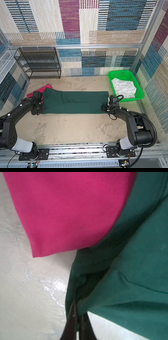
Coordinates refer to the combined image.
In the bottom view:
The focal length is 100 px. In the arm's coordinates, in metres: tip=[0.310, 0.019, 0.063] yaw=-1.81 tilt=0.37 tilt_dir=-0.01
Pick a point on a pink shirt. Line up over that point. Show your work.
Pink shirt: pixel (67, 210)
Going straight down, the gripper lands at: (80, 282)
Offset right in the picture ~ -0.009 m
Offset up in the picture ~ 0.086 m
Picture right, in the arm's axes = (cos(yaw), sin(yaw)) = (cos(-1.81), sin(-1.81)) = (-0.237, -0.972)
Picture up, in the arm's axes = (-sin(yaw), cos(yaw)) = (0.972, -0.237)
Move = offset right * picture right + offset up * picture up = -0.009 * (-0.237, -0.972) + 0.086 * (0.972, -0.237) = (0.086, -0.012) m
Goal = tip + move = (0.310, 0.019) + (0.086, -0.012) = (0.396, 0.007) m
Distance to move = sqrt(0.086**2 + (-0.012)**2) = 0.087 m
Already lined up (within 0.02 m)? 0.087 >= 0.02, so no
